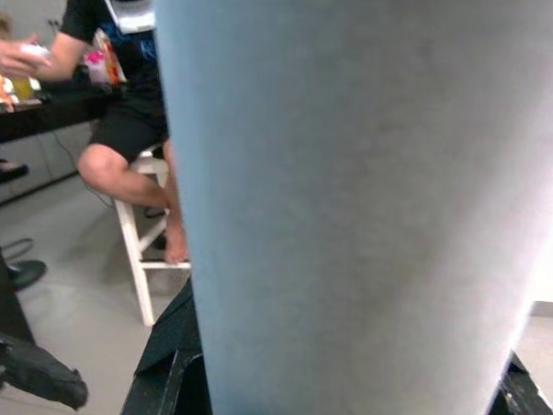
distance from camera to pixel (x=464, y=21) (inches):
1.8
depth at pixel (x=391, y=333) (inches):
2.2
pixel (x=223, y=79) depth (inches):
1.8
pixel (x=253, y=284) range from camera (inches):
2.4
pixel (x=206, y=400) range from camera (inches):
2.9
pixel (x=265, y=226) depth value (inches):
2.2
